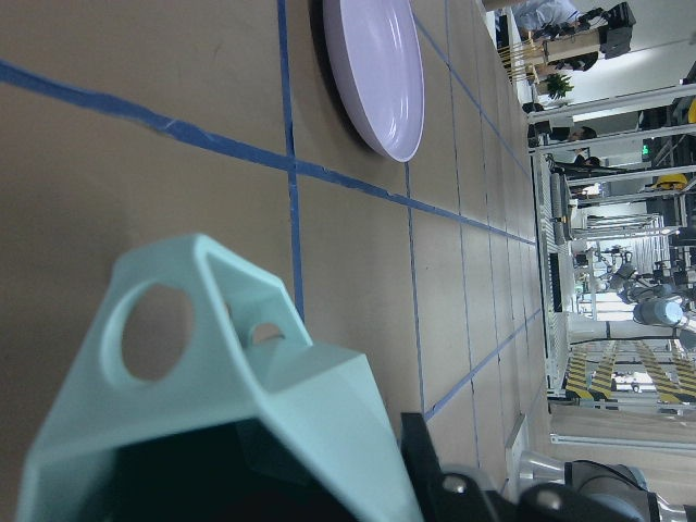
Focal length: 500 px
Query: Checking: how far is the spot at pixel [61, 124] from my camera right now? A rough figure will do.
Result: Approximately 190 millimeters.
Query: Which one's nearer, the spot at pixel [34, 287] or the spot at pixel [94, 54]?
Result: The spot at pixel [34, 287].
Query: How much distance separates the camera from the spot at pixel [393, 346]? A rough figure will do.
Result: Approximately 485 millimeters.
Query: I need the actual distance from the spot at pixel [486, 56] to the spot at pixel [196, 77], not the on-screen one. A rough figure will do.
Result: Approximately 1026 millimeters.
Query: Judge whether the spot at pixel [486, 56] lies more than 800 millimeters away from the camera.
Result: Yes.
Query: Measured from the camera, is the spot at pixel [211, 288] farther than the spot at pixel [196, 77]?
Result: No.
